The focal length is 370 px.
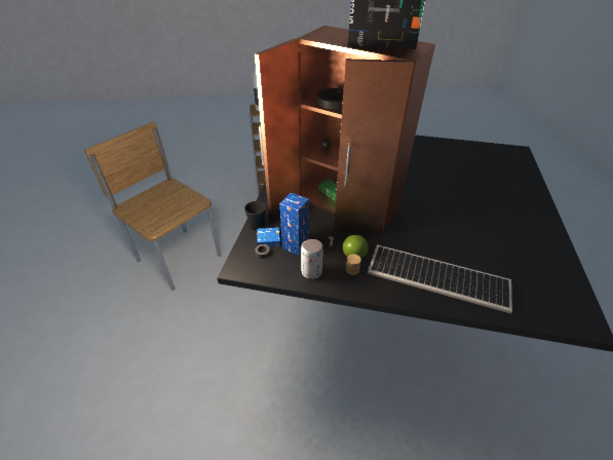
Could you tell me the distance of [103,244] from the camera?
8.629 ft

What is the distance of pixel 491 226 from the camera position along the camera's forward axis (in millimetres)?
1378

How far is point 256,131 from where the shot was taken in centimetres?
265.7

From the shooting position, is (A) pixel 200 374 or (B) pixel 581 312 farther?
(A) pixel 200 374

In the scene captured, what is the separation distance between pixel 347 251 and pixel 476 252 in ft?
1.504

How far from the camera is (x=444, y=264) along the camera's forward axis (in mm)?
1215

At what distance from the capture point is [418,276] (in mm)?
1176

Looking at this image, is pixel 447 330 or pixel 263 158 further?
pixel 447 330

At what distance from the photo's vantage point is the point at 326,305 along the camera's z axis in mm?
2251

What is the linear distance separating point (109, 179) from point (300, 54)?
1490 millimetres

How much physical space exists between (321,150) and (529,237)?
0.811 meters

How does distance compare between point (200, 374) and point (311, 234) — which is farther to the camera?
point (200, 374)

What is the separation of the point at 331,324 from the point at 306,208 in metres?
1.156

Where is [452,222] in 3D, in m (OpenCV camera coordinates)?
(0.548, -0.029, 1.395)

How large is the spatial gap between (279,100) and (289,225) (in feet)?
1.262

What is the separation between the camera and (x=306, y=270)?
1164 mm

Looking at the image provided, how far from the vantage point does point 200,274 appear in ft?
7.971

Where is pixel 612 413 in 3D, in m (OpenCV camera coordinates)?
(1.481, 0.887, 1.787)

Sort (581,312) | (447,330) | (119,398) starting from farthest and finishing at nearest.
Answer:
(447,330)
(119,398)
(581,312)

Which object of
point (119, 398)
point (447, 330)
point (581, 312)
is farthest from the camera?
point (447, 330)

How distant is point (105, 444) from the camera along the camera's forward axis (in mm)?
1686

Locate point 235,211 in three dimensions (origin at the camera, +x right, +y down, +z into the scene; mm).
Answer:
(-552, -148, 2910)

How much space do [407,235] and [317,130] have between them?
0.507 m
